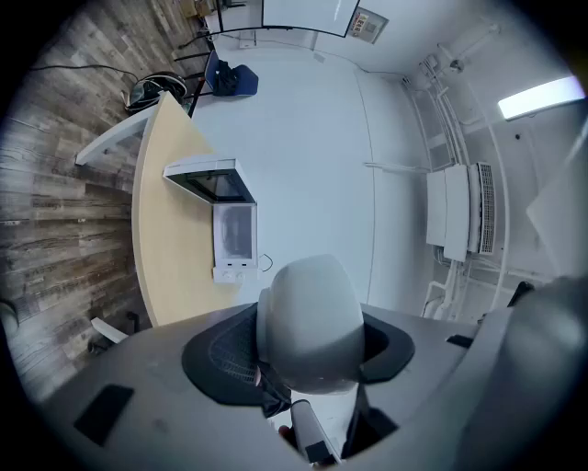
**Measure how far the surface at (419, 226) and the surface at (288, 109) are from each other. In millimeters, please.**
Approximately 2054 mm.

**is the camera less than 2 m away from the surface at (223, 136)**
yes

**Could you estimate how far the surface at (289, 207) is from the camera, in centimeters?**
120.4 cm or so.

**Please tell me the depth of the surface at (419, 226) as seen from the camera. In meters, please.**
Somewhere near 1.445 m.

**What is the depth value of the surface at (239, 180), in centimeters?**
Somewhere near 38.1 cm.

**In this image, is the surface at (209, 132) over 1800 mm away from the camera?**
no

